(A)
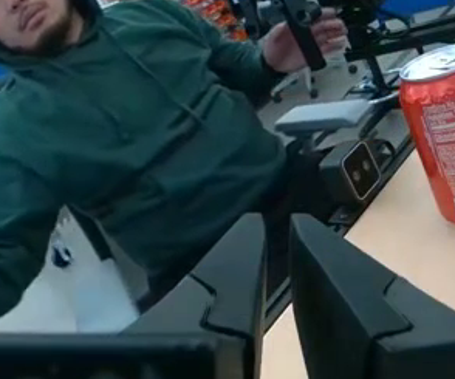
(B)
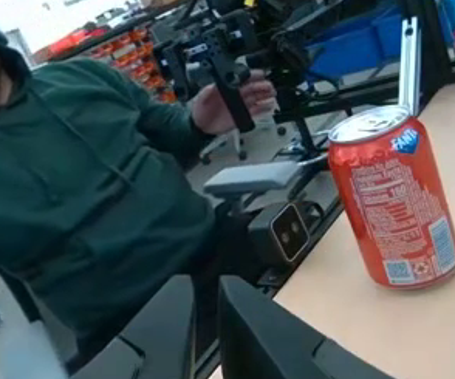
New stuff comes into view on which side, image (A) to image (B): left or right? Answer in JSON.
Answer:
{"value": "right"}
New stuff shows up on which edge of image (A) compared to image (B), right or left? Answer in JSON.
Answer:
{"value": "left"}
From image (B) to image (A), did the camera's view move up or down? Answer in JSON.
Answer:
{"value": "down"}
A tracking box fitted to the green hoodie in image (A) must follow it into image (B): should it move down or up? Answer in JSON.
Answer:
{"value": "down"}
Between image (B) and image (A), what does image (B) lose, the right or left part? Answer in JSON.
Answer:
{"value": "left"}
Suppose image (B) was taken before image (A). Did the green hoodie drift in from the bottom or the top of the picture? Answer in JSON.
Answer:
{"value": "the bottom"}
